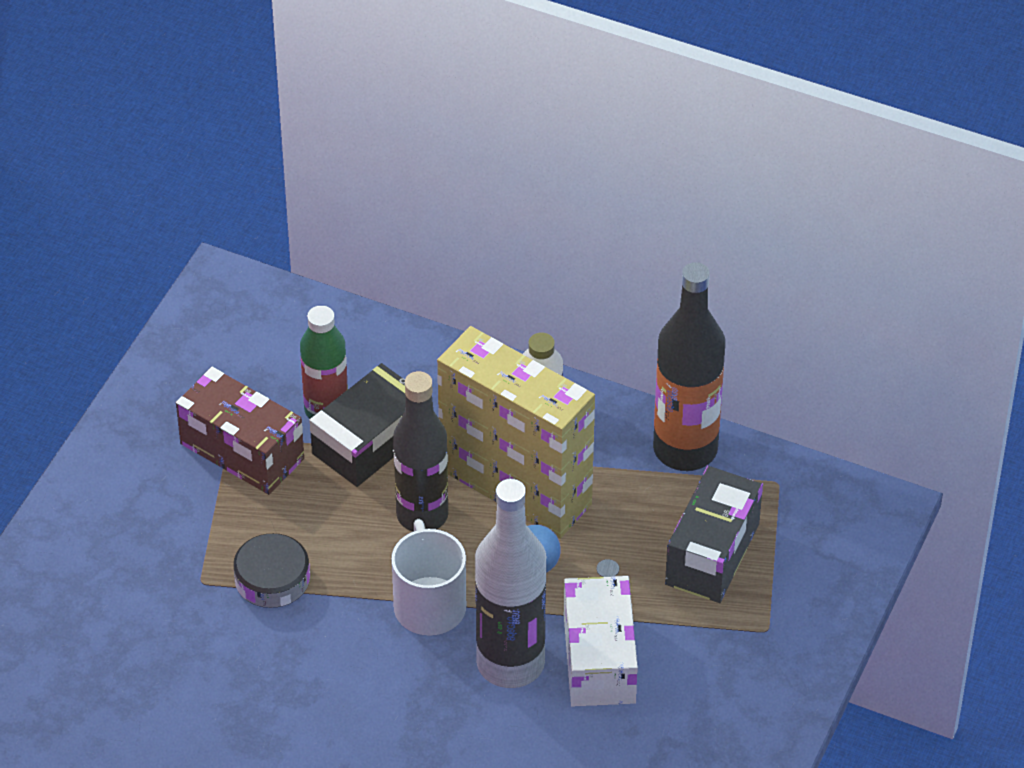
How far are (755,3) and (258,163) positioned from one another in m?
0.874

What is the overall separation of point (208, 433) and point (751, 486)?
0.626 metres

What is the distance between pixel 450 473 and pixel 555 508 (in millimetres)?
155

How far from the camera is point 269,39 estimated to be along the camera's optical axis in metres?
5.687

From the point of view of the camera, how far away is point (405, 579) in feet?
12.663

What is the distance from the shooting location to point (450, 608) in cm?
389.4

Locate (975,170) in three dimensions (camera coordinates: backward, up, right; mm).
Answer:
(-3998, 243, 527)

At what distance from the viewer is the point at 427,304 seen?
4602 millimetres

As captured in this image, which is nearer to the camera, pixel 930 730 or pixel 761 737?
pixel 761 737

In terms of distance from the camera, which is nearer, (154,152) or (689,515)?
(689,515)

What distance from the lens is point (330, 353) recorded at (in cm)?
403.1

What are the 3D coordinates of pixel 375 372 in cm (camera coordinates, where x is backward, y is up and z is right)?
(-408.6, 1.3, -15.9)

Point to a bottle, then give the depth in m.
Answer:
[689,379], 3.950 m

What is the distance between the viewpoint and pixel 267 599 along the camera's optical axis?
3.927 meters

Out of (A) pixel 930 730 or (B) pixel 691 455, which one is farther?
(A) pixel 930 730

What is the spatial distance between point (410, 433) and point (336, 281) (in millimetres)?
786

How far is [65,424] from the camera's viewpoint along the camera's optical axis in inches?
203.23

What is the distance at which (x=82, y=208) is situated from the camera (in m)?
5.444
